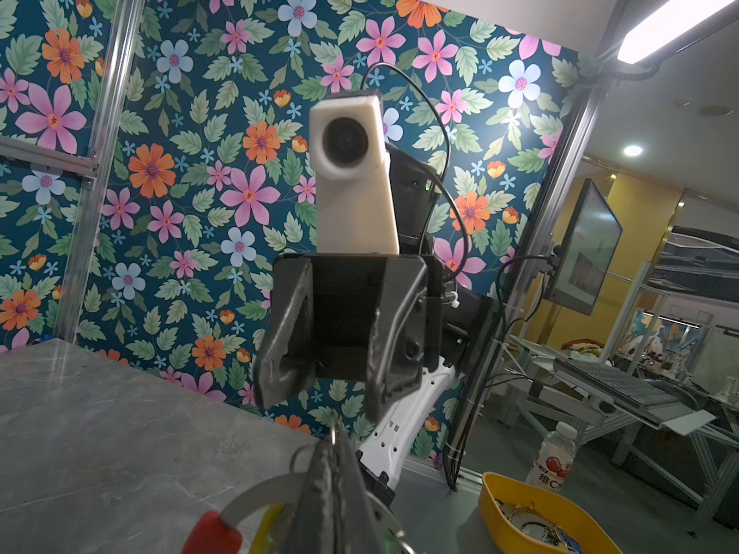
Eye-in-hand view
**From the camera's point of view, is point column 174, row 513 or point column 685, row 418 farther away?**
point column 685, row 418

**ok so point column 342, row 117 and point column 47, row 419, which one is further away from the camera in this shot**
point column 47, row 419

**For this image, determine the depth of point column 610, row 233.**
about 28.6in

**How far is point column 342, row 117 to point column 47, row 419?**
about 27.1in

